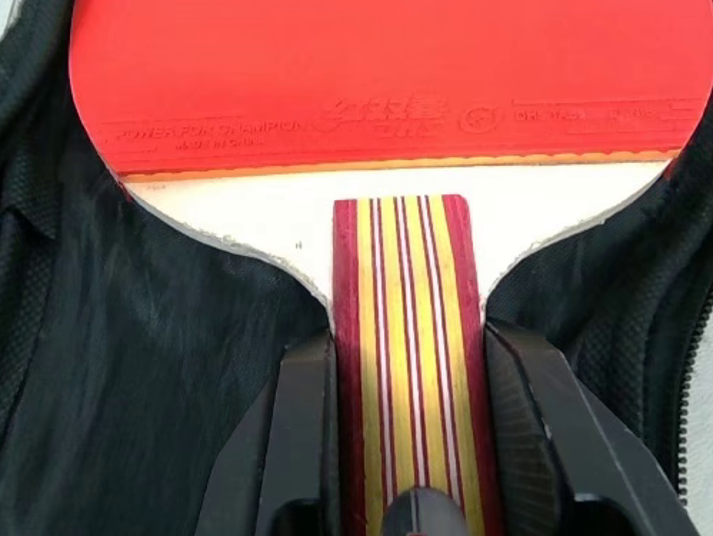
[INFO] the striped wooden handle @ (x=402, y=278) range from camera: 0.096 meters
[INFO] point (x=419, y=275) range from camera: 0.097 meters
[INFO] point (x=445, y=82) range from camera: 0.124 meters
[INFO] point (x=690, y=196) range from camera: 0.133 meters
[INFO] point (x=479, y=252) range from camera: 0.103 meters
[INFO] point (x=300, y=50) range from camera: 0.127 meters
